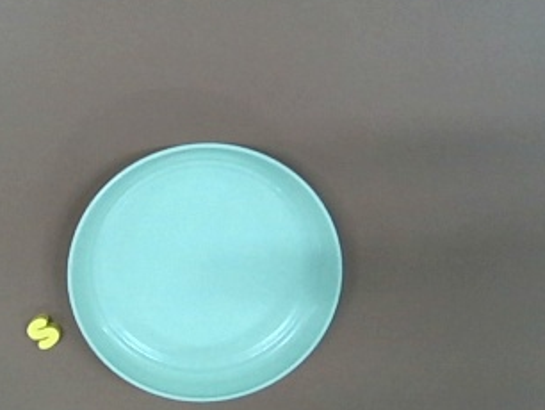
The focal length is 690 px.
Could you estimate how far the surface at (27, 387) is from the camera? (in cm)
51.5 centimetres
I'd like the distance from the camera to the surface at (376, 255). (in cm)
53.3 centimetres
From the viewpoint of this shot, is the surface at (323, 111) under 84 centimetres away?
yes
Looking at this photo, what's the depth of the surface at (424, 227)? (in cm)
53.4 centimetres
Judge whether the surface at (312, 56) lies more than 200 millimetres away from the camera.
yes
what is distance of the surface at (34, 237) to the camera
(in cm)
48.9 centimetres
